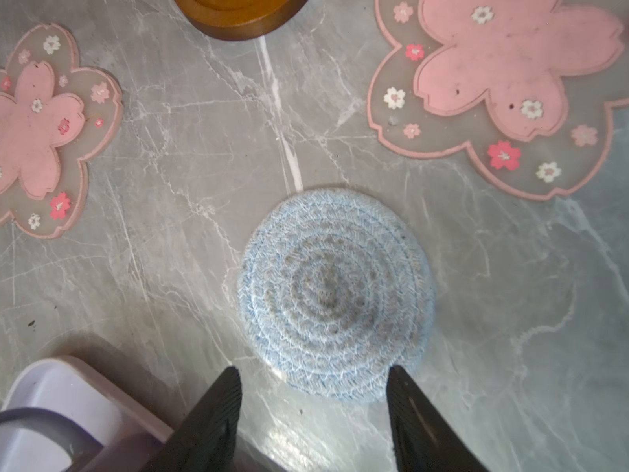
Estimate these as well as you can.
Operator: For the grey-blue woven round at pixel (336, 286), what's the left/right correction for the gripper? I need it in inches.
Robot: Right 0.6 inches.
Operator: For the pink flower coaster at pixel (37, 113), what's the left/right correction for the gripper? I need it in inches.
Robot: Left 8.1 inches.
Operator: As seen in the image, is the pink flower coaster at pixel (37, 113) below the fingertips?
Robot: No.
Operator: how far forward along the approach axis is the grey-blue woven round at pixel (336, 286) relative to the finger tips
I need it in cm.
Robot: 5.6 centimetres.
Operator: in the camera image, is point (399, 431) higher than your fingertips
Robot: No.
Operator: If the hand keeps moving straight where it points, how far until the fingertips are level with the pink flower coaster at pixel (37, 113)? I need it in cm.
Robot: 15.6 centimetres.
